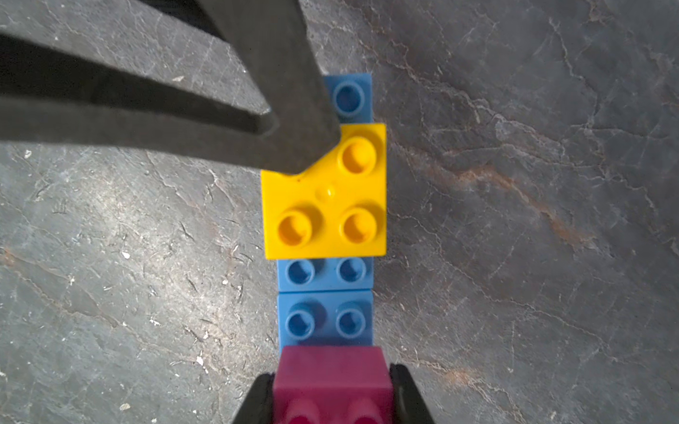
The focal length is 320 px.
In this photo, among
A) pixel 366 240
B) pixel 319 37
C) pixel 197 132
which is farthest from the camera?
pixel 319 37

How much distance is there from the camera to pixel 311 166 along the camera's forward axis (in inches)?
3.20

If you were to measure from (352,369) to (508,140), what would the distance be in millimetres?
148

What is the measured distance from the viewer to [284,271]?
9.6 cm

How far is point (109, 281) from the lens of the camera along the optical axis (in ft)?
0.582

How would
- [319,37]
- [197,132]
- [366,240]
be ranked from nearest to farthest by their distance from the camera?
[197,132] < [366,240] < [319,37]

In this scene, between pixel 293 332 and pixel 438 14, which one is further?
pixel 438 14

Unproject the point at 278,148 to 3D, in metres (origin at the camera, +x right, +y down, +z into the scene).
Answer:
(-0.013, -0.013, 0.068)

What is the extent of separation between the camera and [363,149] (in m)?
0.082

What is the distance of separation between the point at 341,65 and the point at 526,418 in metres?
0.226

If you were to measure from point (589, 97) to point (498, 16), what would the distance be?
64 millimetres

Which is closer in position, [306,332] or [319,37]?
[306,332]

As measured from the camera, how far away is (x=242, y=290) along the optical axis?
0.600ft

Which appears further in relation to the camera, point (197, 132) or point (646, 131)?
point (646, 131)

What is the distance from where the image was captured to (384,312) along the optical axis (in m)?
0.189

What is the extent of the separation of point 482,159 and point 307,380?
146mm

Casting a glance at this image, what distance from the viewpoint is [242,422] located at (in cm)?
7.4

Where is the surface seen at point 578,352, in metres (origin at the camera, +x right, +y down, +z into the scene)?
(0.143, 0.079, 0.200)

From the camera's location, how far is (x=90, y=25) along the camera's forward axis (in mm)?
161

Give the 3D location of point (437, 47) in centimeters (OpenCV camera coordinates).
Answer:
(5.1, -8.0, 17.3)

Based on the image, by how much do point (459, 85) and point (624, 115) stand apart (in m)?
0.092

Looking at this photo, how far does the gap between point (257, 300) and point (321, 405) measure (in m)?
0.108

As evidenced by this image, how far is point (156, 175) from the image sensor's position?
172 mm
